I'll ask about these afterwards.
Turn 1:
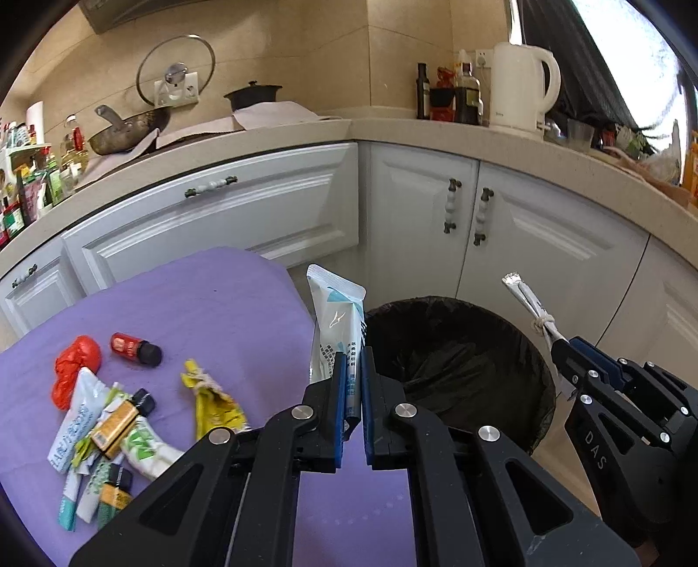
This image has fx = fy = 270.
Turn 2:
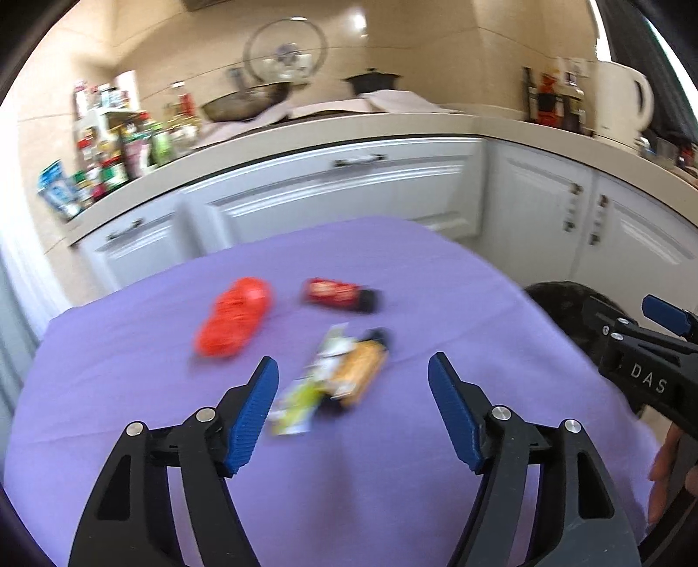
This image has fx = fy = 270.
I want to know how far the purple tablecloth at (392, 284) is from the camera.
The camera is 28.0 cm from the purple tablecloth at (392, 284).
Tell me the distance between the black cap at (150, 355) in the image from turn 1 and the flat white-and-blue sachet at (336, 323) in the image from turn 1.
19.0 cm or so.
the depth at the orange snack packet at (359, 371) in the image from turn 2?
That's 17.2 cm.
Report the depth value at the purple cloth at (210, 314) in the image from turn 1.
Roughly 25.3 cm.
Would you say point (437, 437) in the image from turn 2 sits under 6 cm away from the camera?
No.
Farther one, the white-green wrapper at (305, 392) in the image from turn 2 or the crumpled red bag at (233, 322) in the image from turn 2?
The crumpled red bag is further away.
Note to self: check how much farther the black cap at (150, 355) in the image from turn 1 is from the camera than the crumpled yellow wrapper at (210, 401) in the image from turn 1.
I'd say 3.3 cm.
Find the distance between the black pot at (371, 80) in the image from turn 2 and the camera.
Approximately 68.6 cm.
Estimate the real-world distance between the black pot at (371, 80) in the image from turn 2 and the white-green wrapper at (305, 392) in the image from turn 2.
Just about 93.8 cm.
